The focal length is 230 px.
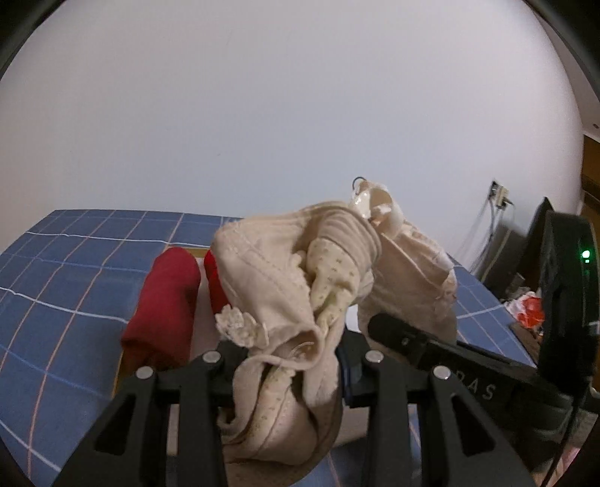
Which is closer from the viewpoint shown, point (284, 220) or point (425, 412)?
point (425, 412)

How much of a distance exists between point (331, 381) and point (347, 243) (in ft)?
0.205

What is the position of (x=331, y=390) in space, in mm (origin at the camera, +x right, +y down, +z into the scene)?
(15, 53, 79)

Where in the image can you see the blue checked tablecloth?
(75, 270)

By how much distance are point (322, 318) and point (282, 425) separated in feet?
0.155

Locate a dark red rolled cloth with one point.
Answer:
(165, 300)

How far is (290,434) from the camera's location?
7.2cm

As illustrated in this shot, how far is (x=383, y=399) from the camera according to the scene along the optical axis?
0.060 meters

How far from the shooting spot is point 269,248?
109 mm

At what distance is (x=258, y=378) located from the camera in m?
0.079

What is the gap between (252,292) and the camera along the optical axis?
95mm

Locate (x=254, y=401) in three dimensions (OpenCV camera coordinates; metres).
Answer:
(-0.015, 0.056, 0.075)

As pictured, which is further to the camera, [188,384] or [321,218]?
[321,218]

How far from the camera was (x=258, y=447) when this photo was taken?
0.066 m

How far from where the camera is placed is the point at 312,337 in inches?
3.35

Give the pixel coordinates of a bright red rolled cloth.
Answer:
[214, 281]

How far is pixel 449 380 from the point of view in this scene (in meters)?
0.063

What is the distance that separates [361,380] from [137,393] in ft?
0.274

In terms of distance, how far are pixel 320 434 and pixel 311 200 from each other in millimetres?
476
